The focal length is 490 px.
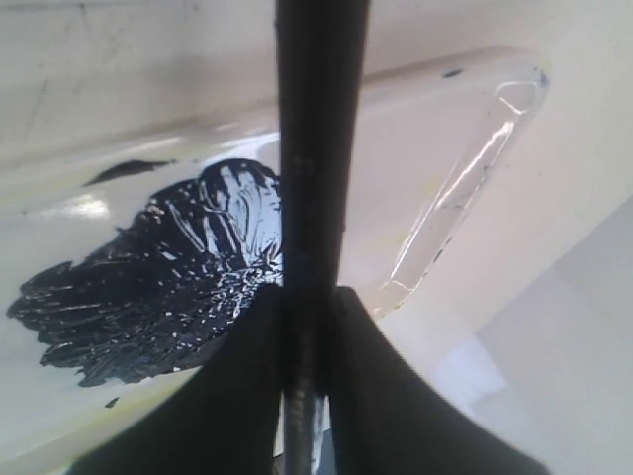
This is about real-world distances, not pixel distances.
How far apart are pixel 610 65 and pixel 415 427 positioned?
0.672 ft

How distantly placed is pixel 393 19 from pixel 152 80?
63 millimetres

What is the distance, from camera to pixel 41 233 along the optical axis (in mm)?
116

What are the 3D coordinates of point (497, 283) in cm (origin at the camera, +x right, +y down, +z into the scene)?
(14.2, 5.3, 38.1)

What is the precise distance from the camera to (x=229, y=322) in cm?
19.1

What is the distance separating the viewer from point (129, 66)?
9.8 cm

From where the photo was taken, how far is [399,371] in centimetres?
8.0

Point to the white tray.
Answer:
[425, 119]

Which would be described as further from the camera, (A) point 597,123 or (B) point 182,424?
(A) point 597,123

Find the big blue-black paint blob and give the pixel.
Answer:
(169, 287)

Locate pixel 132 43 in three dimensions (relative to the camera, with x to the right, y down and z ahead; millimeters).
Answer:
(-35, -33, 95)

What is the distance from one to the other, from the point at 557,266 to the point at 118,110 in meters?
0.43

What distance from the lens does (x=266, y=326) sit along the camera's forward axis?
0.307ft

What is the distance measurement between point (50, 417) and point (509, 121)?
206 millimetres

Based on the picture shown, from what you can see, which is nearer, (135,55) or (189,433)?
(189,433)

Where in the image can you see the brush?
(312, 148)

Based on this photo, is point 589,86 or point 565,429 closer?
point 589,86

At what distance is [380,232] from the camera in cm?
20.8

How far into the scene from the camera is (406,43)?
5.31 inches

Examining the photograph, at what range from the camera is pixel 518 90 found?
0.18 metres
